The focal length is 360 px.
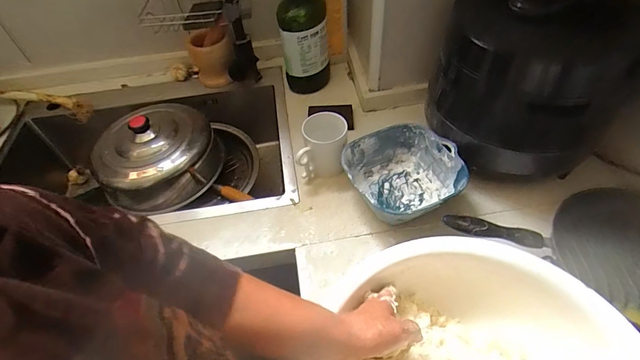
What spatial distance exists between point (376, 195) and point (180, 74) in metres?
0.60

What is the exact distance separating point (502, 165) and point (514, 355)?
288 mm

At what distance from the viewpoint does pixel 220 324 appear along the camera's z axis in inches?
11.85

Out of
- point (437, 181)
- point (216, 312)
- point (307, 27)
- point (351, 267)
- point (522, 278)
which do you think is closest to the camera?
point (216, 312)

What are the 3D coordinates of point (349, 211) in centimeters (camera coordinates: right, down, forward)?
(5.3, 5.6, 63.3)

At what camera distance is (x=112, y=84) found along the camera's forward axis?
927 mm

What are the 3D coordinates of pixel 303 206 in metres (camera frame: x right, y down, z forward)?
(-0.029, 0.048, 0.649)

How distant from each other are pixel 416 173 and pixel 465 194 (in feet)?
0.31

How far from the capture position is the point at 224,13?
2.496 feet

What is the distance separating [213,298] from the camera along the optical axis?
0.31 m

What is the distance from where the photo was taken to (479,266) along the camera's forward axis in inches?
17.93

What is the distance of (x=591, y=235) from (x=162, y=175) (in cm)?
77.4

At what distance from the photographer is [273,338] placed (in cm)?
31.8

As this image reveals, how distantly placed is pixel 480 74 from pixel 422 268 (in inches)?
12.41

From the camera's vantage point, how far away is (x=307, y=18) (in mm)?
738

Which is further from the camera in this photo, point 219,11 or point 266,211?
point 219,11

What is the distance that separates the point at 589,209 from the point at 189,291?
0.63 meters

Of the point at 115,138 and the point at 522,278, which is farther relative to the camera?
the point at 115,138

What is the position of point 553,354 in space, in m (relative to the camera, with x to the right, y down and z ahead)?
(0.281, 0.209, 0.430)

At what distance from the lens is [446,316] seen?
49.2cm

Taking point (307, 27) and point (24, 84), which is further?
point (24, 84)

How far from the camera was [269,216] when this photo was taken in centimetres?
64.3

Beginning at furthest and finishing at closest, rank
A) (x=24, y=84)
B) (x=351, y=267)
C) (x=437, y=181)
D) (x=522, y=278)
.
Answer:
1. (x=24, y=84)
2. (x=437, y=181)
3. (x=351, y=267)
4. (x=522, y=278)
